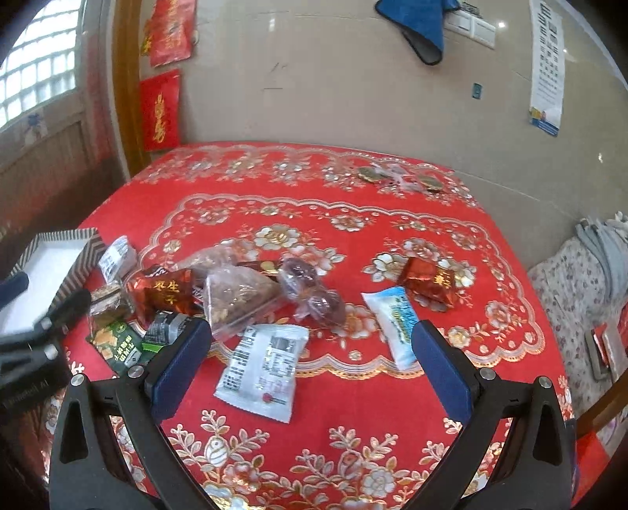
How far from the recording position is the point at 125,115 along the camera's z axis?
1.602ft

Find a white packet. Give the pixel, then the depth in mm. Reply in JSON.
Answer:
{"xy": [263, 369], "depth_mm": 171}

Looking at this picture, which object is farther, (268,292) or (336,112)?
(336,112)

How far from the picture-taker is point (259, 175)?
0.448 m

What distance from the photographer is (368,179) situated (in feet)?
1.482

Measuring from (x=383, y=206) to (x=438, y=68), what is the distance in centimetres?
45.9

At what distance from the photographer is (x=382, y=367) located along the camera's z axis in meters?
0.195

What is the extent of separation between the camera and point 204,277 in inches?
8.95

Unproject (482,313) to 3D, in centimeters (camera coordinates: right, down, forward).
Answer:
(21.1, 7.1, 23.8)

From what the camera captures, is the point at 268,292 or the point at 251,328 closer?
the point at 251,328

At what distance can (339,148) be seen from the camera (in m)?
0.601

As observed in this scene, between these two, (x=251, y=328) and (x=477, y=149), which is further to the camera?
(x=477, y=149)

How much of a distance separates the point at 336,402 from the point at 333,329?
0.072 m

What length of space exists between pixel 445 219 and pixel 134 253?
19.36 inches

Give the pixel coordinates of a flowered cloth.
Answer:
(569, 294)

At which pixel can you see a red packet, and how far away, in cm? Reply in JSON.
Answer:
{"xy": [428, 286], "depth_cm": 24.5}

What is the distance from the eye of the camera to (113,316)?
0.181m

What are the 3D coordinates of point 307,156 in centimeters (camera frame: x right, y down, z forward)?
(-0.9, -23.7, 53.9)

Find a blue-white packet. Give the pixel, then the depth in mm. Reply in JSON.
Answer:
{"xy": [397, 326], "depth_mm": 202}

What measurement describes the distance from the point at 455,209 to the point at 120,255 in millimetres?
566

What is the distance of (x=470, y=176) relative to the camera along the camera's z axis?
60.0 centimetres
